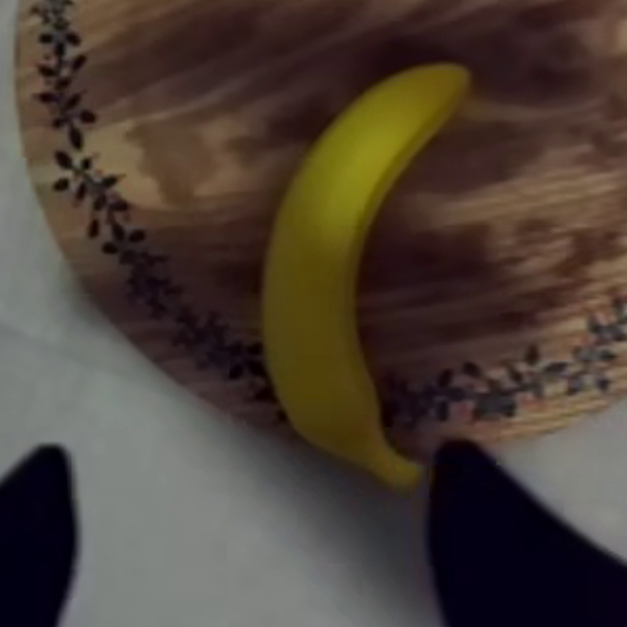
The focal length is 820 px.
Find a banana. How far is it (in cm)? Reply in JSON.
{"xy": [390, 123], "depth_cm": 26.1}
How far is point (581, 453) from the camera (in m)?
0.29
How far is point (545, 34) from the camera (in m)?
0.28
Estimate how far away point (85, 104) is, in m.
0.31
